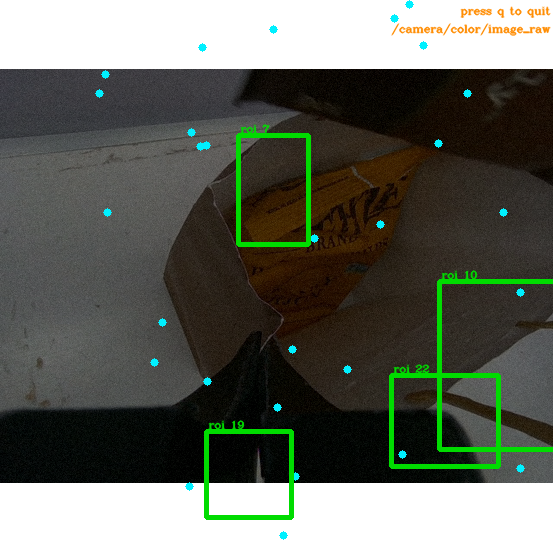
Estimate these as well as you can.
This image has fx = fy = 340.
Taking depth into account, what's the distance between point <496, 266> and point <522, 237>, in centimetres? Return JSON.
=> {"result_cm": 2.6}
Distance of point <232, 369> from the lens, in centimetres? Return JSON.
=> {"result_cm": 10.5}
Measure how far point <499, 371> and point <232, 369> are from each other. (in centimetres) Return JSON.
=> {"result_cm": 53.7}
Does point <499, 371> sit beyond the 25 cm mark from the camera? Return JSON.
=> {"result": true}
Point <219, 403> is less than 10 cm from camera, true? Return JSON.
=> {"result": true}
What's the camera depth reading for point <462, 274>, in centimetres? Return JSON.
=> {"result_cm": 24.7}
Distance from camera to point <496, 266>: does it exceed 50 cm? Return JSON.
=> {"result": false}
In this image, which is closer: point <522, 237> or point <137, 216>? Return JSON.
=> {"result": "point <522, 237>"}
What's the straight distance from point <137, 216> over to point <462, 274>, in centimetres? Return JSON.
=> {"result_cm": 31.6}
